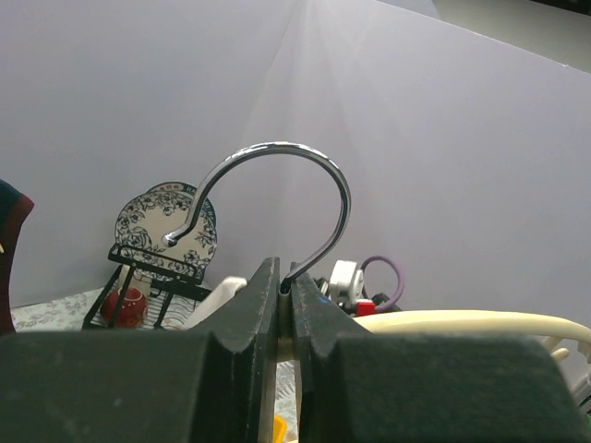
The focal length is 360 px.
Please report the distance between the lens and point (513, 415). 1.1 in
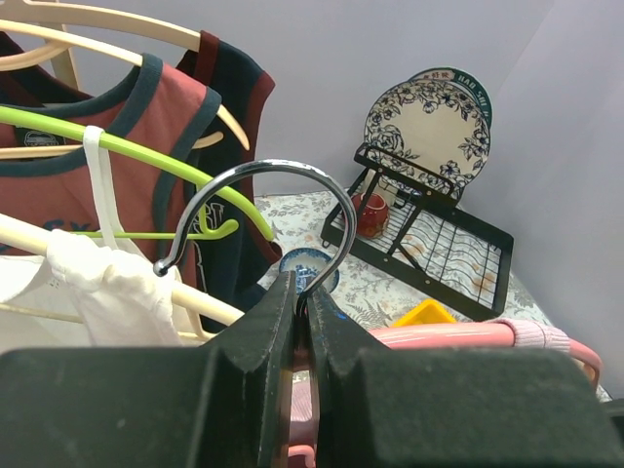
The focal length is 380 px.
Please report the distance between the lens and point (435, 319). 29.5 in
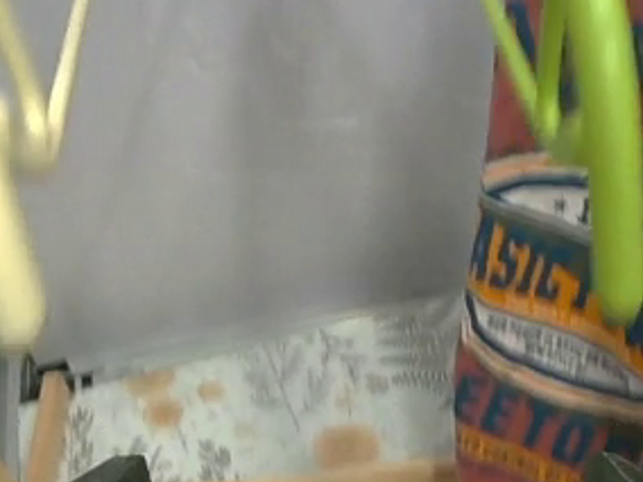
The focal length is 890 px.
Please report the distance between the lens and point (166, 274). 28.1 in
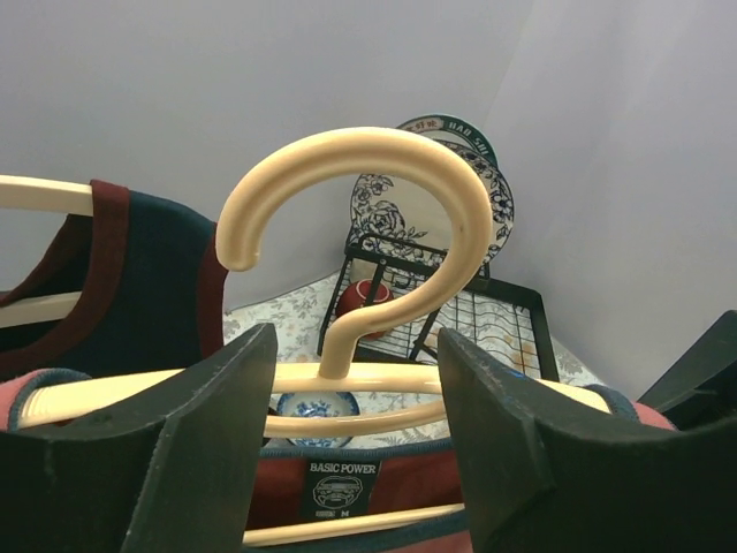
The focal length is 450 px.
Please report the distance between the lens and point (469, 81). 32.3 in
